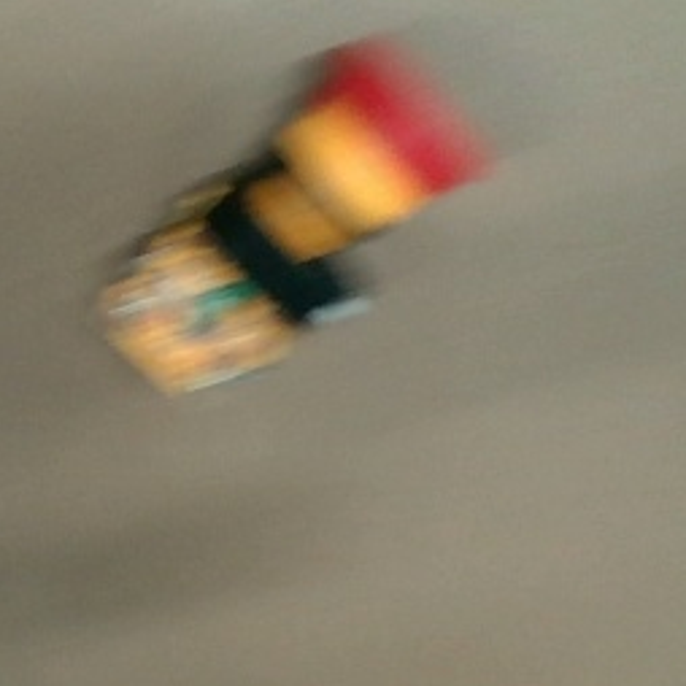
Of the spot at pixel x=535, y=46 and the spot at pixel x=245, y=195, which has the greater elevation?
the spot at pixel x=245, y=195
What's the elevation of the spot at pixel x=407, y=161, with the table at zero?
~3.1 centimeters
